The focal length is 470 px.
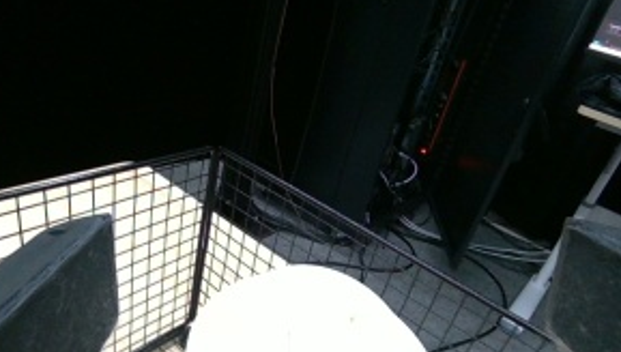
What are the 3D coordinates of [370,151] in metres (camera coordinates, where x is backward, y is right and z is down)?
(-1.582, 0.198, -0.081)

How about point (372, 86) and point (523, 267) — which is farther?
point (523, 267)

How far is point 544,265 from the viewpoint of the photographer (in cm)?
175.0

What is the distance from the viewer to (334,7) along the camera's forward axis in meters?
1.430

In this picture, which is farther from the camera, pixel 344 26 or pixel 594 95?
pixel 344 26

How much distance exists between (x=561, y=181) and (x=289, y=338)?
67.84 inches

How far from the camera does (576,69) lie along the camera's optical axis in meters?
1.510

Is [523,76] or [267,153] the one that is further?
[267,153]

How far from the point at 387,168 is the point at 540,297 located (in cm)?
68.7

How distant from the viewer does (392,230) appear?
1926 mm

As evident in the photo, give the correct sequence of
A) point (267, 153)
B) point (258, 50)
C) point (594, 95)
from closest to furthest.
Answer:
point (594, 95) < point (258, 50) < point (267, 153)

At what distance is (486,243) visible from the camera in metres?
2.011

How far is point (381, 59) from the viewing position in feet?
4.826

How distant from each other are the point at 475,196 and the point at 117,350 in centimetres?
142.4

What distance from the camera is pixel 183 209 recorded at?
52.5 cm

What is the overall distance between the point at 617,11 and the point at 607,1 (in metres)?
0.046

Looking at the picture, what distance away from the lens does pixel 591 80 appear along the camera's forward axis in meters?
1.240

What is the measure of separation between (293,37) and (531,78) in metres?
0.719

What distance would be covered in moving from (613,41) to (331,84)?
857 mm

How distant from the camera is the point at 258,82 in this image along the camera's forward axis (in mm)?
1502

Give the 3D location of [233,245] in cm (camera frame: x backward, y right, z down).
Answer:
(-49.1, -8.3, 7.4)

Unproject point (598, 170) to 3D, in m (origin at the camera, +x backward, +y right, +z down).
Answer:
(-1.579, 0.941, -0.016)

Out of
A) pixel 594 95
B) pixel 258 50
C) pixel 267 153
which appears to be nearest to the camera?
pixel 594 95
